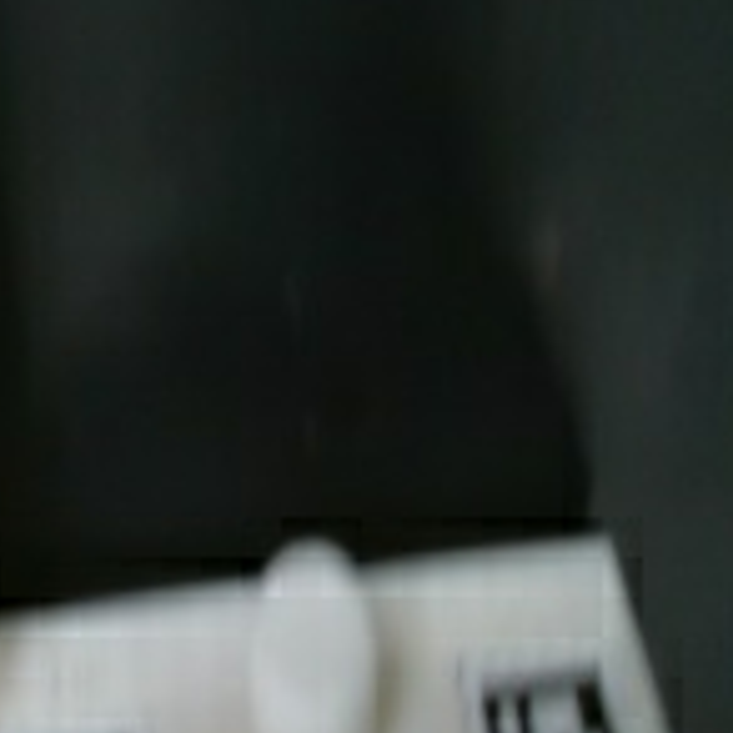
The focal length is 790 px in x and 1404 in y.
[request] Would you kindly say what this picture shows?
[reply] It shows a blurry close view of a pale object with a rounded white piece and a black-and-white marking, set against a dark background.
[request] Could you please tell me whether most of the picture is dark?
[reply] Yes, most of it is dark.
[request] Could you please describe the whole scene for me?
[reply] The view is blurry and mostly filled with a very dark, nearly black area. Along the bottom is a pale, whitish flat surface with a slanted edge, with a smooth, rounded white shape overlapping it. Near the lower right, part of a dark marking with black and white bars can be seen.
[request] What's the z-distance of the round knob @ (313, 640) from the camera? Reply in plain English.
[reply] The round knob @ (313, 640) is at a depth of 10.8 centimetres.
